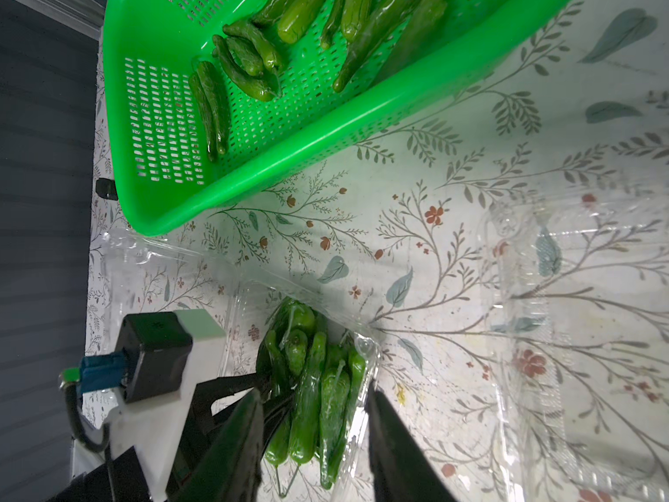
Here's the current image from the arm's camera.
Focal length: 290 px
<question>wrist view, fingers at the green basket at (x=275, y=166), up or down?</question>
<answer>Up.</answer>
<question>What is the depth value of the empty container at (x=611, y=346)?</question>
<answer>164 mm.</answer>
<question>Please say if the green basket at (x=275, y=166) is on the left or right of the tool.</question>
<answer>Left.</answer>
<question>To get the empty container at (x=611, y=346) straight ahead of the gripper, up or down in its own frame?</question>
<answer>Down.</answer>
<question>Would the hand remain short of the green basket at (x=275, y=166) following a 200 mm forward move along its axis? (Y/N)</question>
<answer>N.</answer>
